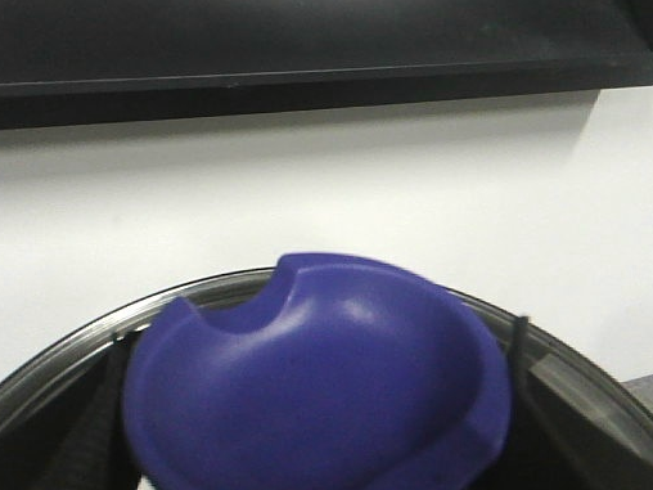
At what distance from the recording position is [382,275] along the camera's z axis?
0.108 meters

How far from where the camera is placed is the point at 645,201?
0.556 metres

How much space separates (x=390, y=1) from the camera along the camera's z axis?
0.375 m

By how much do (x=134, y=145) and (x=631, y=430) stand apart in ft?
1.026

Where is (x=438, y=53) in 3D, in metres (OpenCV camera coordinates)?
(0.069, -0.118, 0.383)

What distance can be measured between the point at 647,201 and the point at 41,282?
487 millimetres

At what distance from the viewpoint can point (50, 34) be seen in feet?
0.997

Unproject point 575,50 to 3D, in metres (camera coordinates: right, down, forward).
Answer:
(0.165, -0.129, 0.417)

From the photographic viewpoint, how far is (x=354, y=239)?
0.464m

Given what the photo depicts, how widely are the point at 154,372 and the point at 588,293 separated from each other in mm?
541

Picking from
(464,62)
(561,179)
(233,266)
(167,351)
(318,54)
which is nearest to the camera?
(167,351)

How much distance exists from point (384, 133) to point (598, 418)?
0.312 metres

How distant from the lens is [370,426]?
0.095 meters

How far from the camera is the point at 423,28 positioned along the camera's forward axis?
0.381m

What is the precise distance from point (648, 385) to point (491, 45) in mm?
387

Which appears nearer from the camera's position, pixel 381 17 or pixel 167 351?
pixel 167 351

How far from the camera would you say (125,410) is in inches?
3.38

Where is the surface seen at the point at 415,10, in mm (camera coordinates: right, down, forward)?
(55, -144, 380)

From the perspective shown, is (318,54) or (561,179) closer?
(318,54)

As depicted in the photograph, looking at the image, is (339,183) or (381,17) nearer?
(381,17)

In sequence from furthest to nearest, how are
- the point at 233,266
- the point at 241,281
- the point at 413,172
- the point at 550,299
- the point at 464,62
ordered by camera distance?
the point at 550,299
the point at 413,172
the point at 233,266
the point at 464,62
the point at 241,281

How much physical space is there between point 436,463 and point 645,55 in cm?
41.5

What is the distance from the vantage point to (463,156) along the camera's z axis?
474mm
